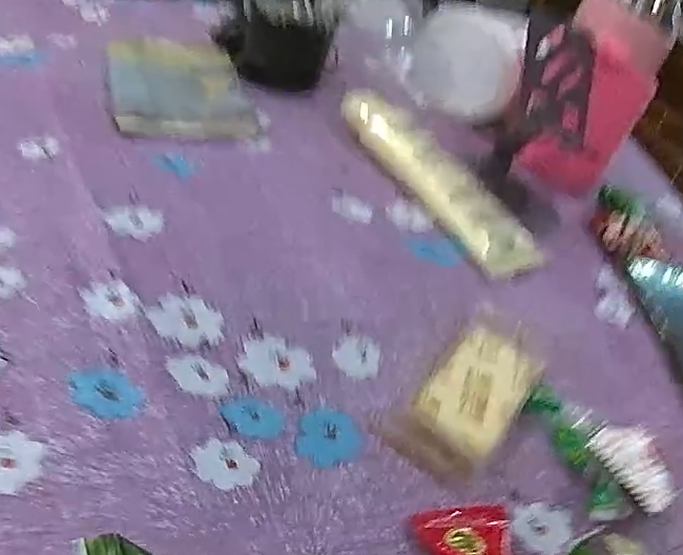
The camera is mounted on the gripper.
The front-to-back separation from the surface at (384, 377) back to the surface at (86, 44) is 5.8 inches.
The z-distance from the camera to the surface at (251, 219) is 11.5 inches.
The surface at (678, 91) lies at roughly 41.6 inches from the camera.
The depth at the surface at (365, 403) is 9.1 inches.
Of the surface at (410, 220) and the surface at (314, 511), the more remote from the camera is the surface at (410, 220).
